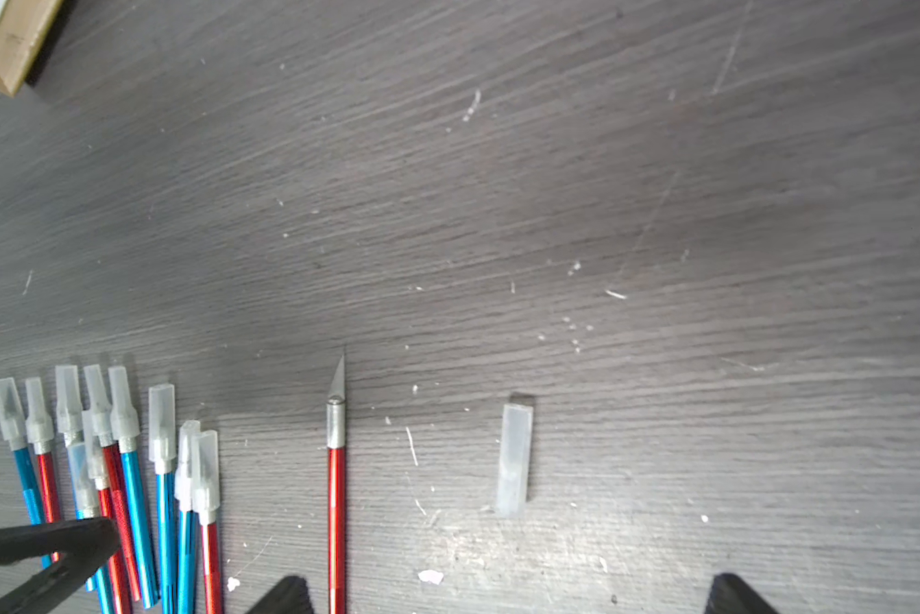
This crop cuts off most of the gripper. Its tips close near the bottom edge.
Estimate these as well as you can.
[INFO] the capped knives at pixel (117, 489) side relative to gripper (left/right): left
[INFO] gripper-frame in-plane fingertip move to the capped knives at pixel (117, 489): left: 25 cm / down: 12 cm
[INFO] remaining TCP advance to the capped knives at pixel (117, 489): 15 cm
